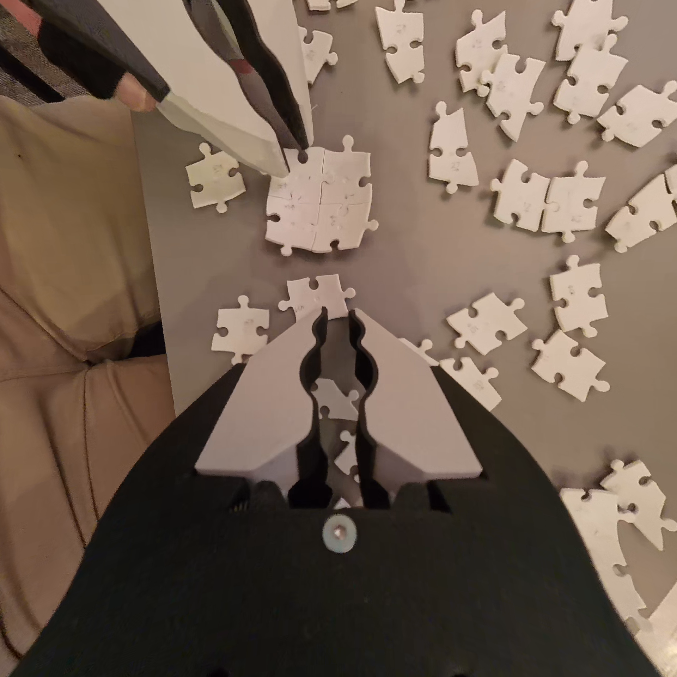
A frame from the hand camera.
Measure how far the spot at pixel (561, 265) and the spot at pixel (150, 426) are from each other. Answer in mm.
~297 mm
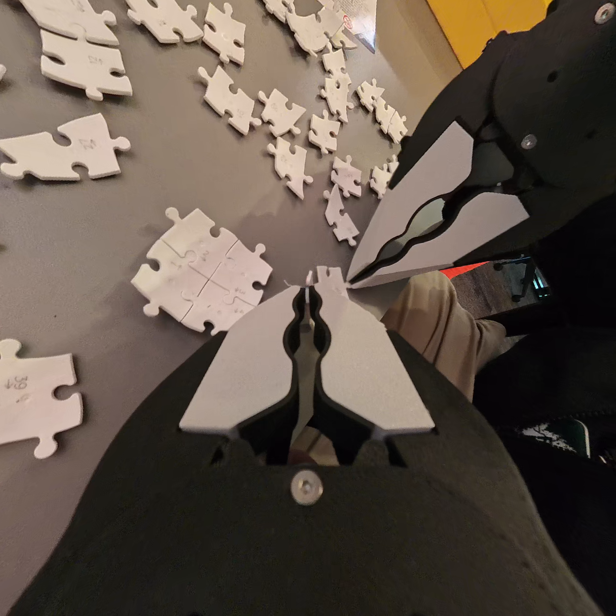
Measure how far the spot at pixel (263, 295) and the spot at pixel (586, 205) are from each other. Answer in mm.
~169 mm
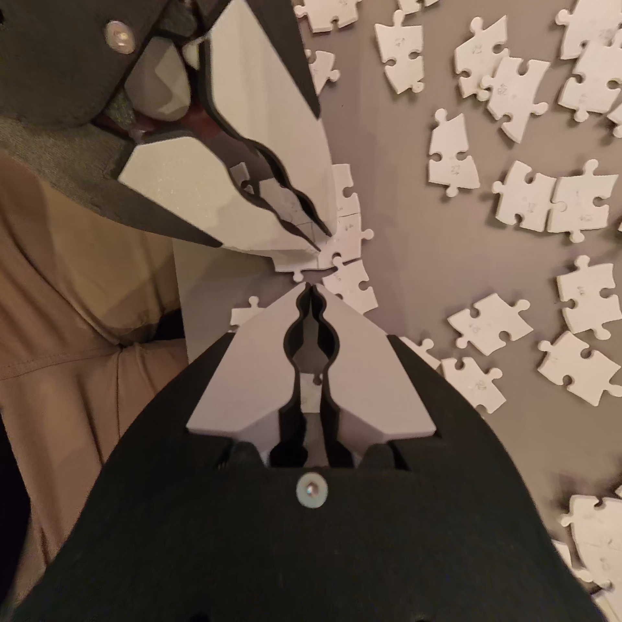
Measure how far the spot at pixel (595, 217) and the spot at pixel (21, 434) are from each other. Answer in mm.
~384 mm
